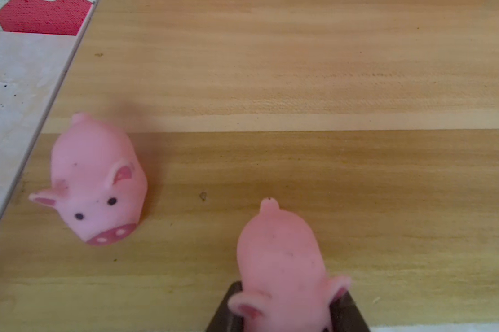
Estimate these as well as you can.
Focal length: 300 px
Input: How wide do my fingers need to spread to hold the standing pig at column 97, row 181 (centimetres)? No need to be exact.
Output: 4 cm.
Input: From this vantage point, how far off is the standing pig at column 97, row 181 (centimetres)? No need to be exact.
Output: 11 cm.
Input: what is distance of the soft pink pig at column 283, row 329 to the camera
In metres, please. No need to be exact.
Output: 0.08 m.
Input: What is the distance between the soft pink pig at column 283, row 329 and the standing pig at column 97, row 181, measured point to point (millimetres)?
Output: 81 mm.
